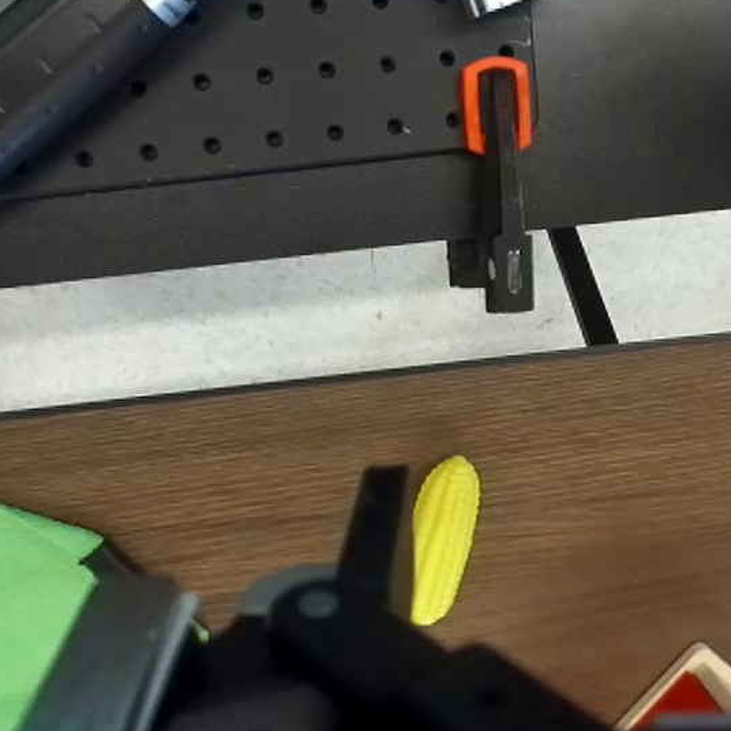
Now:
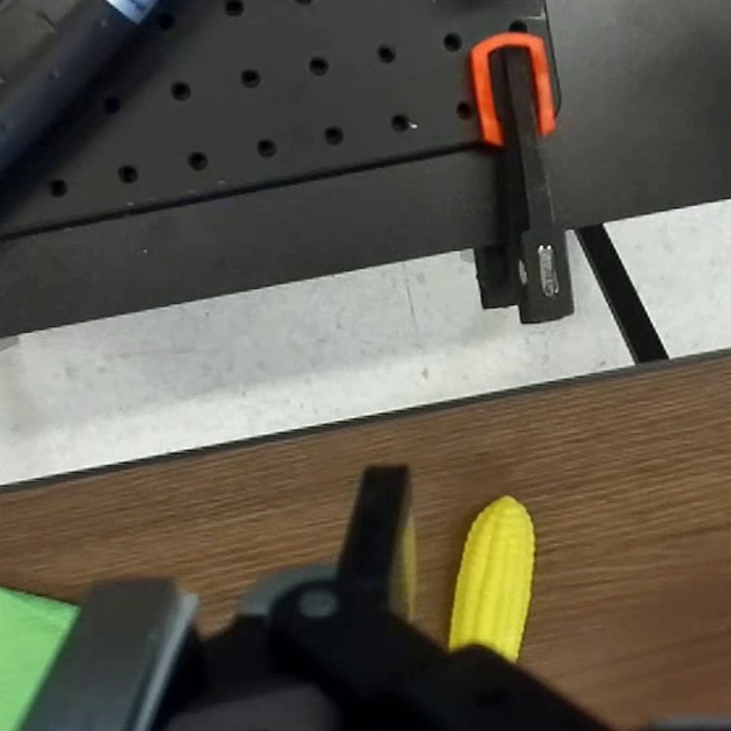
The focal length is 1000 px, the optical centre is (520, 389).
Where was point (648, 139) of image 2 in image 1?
[611, 157]
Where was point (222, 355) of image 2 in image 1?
[184, 280]
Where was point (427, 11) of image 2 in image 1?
[427, 29]
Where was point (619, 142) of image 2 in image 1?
[586, 158]
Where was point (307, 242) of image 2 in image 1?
[302, 222]
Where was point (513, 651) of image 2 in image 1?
[453, 589]
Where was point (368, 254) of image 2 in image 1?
[356, 237]
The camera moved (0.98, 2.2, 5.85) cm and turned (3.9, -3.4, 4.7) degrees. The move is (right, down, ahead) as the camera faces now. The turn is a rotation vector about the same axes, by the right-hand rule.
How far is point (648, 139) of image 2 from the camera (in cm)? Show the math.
Same point in image 1: (611, 157)
Lens distortion: small
With the camera's turn undone = (611, 157) rotated by (-3.9, 3.4, -4.7) degrees = (653, 217)
Shift in y = 217 - 139 = 78 px
Pixels from centre = 217 - 389 = -172 px
Depth = (focal length * move down - pixels from centre * move ahead) / shift = (1000 * 2.2 - (-172) * 5.85) / 78 = (2200 - (-1006.2)) / 78 = 3206.2 / 78 = 41.1 cm
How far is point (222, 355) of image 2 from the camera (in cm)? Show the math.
Same point in image 1: (184, 280)
Lens distortion: small
With the camera's turn undone = (184, 280) rotated by (-3.9, 3.4, -4.7) degrees = (245, 375)
Shift in x = 245 - 222 = 23 px
Pixels from centre = 245 - 520 = -275 px
Depth = (focal length * move right - pixels from centre * move ahead) / shift = (1000 * 0.98 - (-275) * 5.85) / 23 = (980 - (-1608.75)) / 23 = 2588.75 / 23 = 112.6 cm
